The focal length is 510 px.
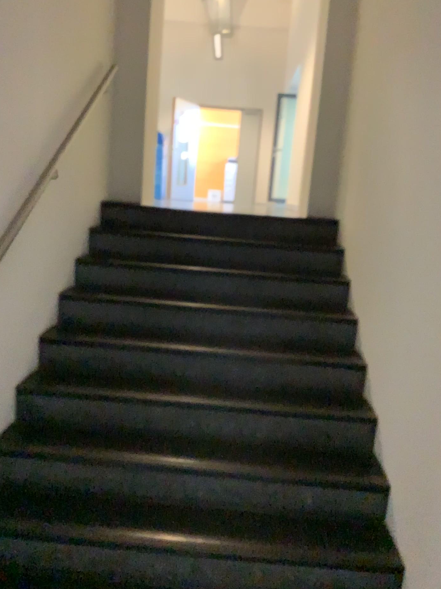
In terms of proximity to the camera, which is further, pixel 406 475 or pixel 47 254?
pixel 47 254

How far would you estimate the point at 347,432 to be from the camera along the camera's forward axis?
2356mm

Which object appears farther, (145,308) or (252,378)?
(145,308)

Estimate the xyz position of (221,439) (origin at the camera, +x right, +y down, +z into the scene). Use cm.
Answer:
(0, 66, 235)

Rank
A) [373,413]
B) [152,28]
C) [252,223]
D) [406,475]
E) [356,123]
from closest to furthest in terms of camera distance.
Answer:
[406,475] → [373,413] → [356,123] → [252,223] → [152,28]

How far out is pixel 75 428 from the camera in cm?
235

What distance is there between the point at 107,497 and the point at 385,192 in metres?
1.85

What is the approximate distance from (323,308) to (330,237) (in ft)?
2.39

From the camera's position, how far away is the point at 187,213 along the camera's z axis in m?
3.58

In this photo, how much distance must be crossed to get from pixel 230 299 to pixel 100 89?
1615 millimetres

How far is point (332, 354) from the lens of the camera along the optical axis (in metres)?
2.73

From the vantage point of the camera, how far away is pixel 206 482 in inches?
84.3

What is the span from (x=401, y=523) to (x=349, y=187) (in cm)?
201

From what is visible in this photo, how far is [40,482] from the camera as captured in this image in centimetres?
215

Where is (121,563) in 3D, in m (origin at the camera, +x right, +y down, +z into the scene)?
(-0.37, 1.00, 1.92)

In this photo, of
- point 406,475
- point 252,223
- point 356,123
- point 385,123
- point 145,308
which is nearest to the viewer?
point 406,475

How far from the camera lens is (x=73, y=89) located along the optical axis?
108 inches

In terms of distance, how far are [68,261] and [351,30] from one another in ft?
8.18

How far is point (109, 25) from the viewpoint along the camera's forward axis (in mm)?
3437

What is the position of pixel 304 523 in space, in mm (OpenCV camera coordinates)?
(335, 913, 2063)

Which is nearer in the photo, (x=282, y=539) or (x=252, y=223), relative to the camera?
(x=282, y=539)

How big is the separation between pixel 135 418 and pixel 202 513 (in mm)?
536

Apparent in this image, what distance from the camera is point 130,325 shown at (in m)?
2.80
